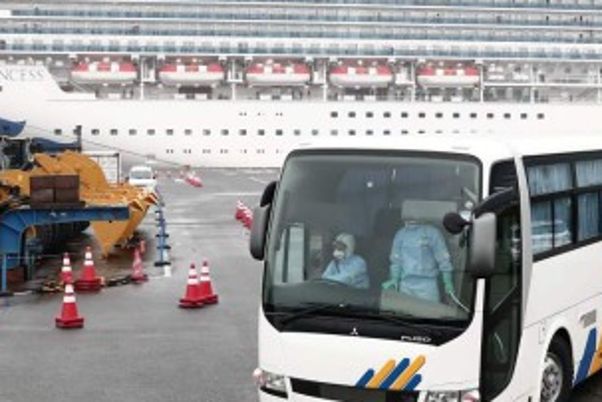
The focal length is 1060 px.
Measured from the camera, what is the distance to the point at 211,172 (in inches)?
2576

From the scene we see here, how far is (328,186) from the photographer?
824 cm

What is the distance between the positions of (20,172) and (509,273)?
15.7 metres

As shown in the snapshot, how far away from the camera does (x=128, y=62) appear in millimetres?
64602

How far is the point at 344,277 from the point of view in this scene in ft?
26.1

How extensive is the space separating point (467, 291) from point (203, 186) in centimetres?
4489

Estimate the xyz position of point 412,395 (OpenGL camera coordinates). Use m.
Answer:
(0.80, -1.39, -7.61)

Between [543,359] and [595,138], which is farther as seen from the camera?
[595,138]

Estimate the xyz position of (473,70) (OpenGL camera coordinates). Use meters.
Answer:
(11.22, 8.46, -70.06)

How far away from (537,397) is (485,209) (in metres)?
1.71

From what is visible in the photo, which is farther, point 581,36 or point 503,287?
point 581,36

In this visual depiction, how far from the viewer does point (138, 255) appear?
20400 millimetres

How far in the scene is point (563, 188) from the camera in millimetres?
9494

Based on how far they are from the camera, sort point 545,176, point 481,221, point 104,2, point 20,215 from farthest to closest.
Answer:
1. point 104,2
2. point 20,215
3. point 545,176
4. point 481,221

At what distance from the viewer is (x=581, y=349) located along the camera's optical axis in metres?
9.63

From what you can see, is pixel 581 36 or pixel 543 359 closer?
pixel 543 359

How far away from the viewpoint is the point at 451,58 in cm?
6890

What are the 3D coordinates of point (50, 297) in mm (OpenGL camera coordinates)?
(-4147, -1595, -17229)

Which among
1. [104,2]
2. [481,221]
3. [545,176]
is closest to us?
[481,221]

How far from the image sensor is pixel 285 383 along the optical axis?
7963mm

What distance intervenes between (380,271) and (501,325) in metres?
0.99

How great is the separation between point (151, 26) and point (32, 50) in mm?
7619

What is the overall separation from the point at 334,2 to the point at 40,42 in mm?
19168
